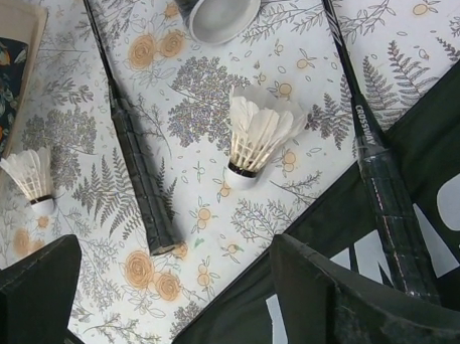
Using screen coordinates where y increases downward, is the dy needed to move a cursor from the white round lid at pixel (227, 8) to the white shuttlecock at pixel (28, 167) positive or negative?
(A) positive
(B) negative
(A)
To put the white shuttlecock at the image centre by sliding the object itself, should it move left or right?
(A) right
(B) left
(A)
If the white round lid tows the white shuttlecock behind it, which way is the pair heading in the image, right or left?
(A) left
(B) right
(B)
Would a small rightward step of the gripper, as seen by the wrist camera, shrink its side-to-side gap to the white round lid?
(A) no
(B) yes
(B)
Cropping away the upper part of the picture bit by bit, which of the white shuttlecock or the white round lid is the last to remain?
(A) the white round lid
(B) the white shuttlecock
(B)
